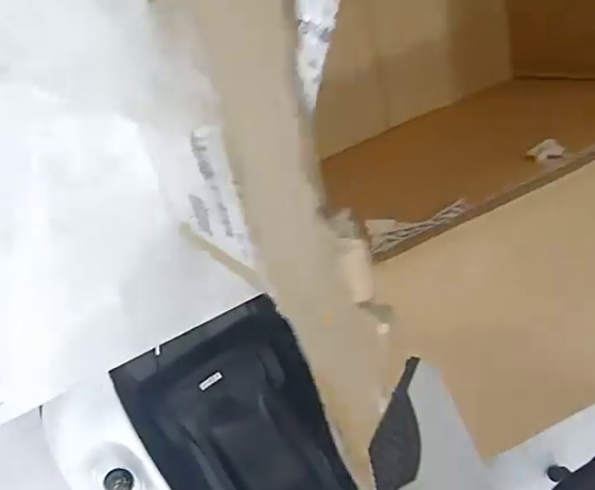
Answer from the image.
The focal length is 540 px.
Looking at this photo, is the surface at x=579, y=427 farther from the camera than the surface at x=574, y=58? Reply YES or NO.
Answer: YES
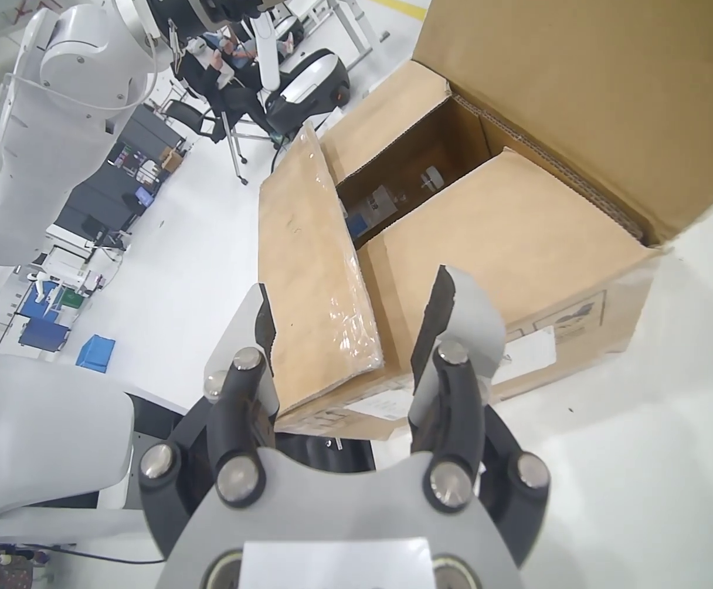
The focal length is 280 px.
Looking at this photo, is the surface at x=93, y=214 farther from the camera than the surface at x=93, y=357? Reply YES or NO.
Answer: YES
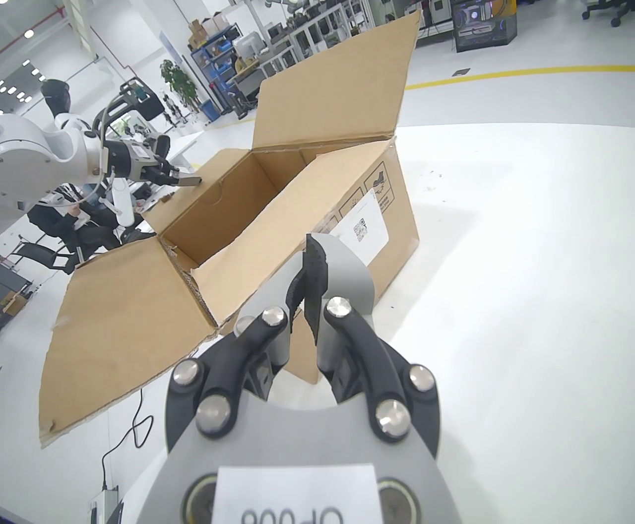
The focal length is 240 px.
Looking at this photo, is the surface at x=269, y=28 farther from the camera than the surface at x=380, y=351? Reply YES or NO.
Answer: YES
